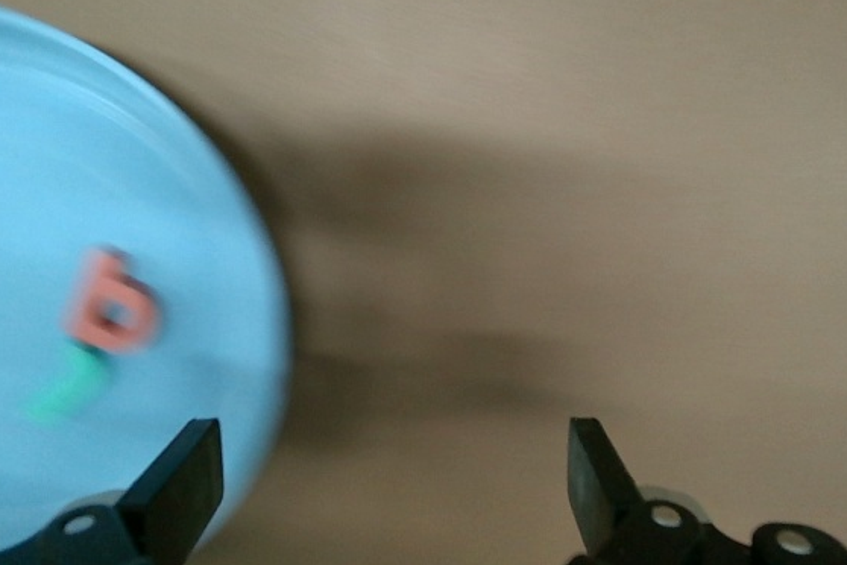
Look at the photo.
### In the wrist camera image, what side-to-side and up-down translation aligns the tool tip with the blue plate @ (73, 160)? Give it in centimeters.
Adjust 11.1 cm to the left and 7.5 cm up.

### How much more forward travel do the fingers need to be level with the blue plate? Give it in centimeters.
About 3.8 cm, forward only.

